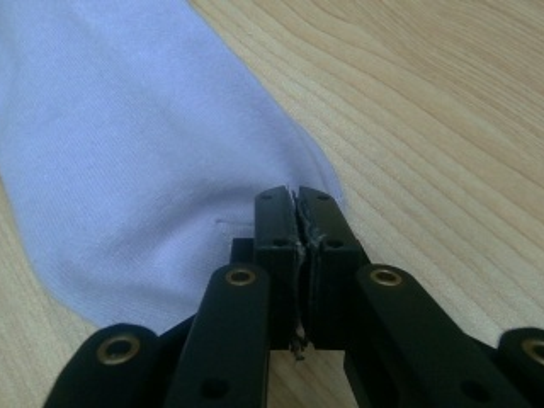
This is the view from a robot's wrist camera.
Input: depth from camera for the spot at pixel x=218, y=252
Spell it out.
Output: Ten centimetres
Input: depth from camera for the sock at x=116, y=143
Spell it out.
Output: Ten centimetres
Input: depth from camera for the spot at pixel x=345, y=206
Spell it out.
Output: Twelve centimetres
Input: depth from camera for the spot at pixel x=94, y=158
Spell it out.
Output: Ten centimetres
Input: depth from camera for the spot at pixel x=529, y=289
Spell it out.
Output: Eleven centimetres
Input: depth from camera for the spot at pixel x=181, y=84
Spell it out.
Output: Eleven centimetres
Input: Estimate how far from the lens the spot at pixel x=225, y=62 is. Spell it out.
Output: Twelve centimetres
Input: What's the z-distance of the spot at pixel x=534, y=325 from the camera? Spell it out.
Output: Eleven centimetres
